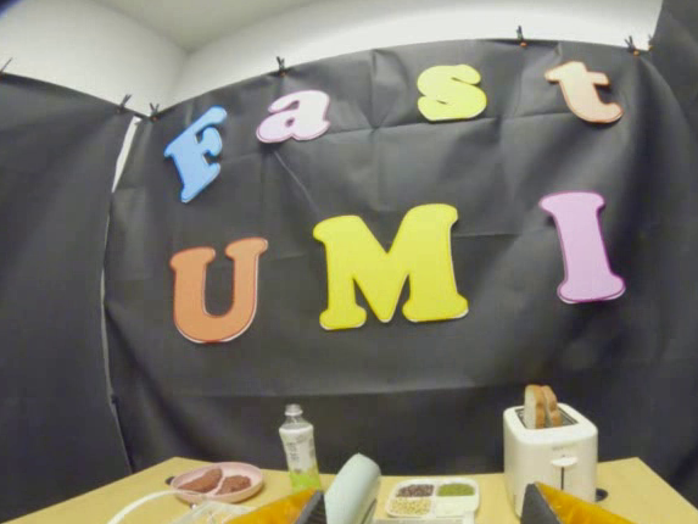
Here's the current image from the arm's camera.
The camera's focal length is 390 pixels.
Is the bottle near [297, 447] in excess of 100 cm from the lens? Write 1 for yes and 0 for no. 0
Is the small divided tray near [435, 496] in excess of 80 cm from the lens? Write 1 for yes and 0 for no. 0
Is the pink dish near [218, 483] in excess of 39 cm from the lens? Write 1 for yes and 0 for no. 1
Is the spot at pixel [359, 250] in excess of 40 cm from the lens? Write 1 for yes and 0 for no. 1
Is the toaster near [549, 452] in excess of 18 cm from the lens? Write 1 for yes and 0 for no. 1
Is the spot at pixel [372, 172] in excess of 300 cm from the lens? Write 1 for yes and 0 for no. 0
